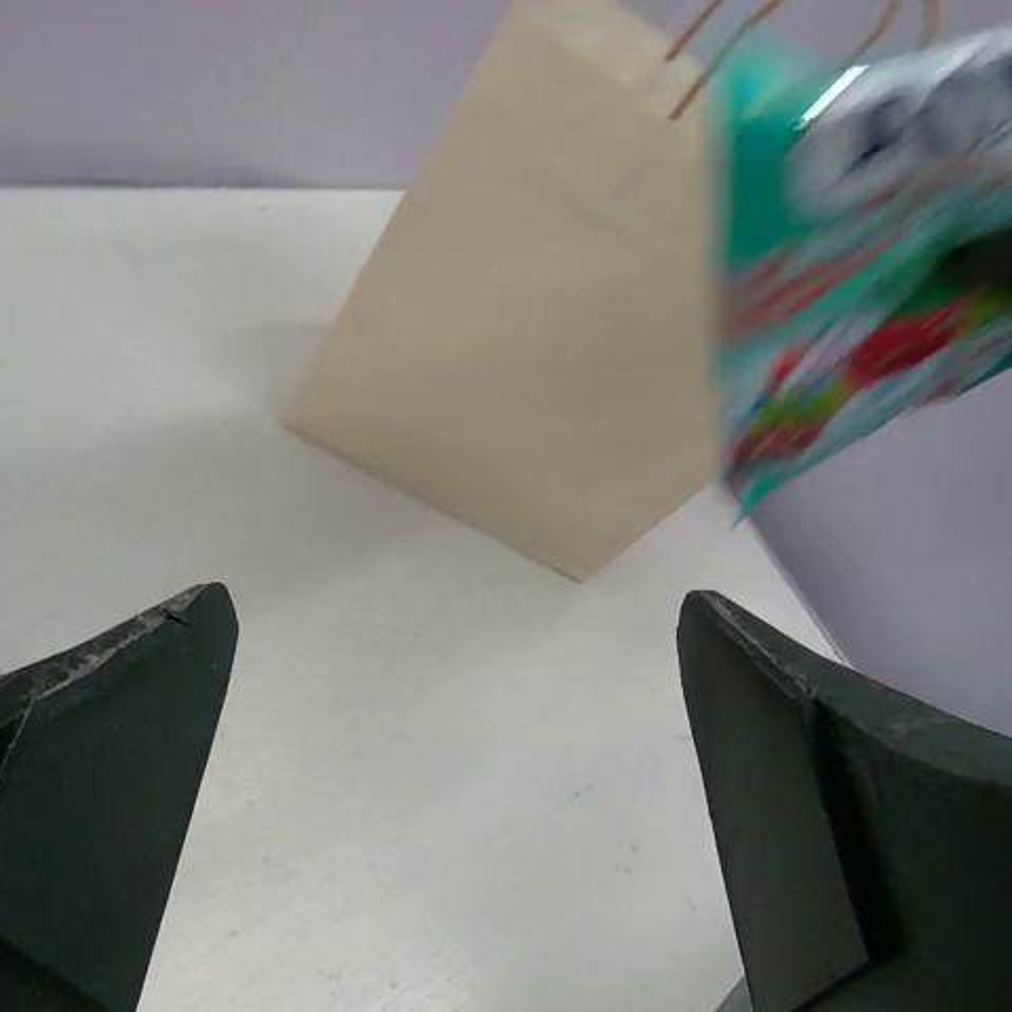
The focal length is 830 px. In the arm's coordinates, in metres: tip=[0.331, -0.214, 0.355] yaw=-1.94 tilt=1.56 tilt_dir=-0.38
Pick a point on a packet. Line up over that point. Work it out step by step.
Packet: at (865, 169)
Where the gripper would land: (109, 940)
Offset right in the image ≈ 0.066 m
Offset up in the image ≈ 0.100 m
Image right, in the arm's axes = (cos(yaw), sin(yaw)) = (cos(-1.94), sin(-1.94)) = (-0.361, -0.933)
Image up, in the arm's axes = (-sin(yaw), cos(yaw)) = (0.933, -0.361)
Move = offset right × image right + offset up × image up = 0.066 × (-0.361, -0.933) + 0.100 × (0.933, -0.361) = (0.069, -0.098) m
New position = tip + move = (0.331, -0.214) + (0.069, -0.098) = (0.400, -0.312) m
Length of the move = √(0.069² + (-0.098)²) = 0.120 m
Lined up already (within 0.02 m)? 0.120 ≥ 0.02, so no
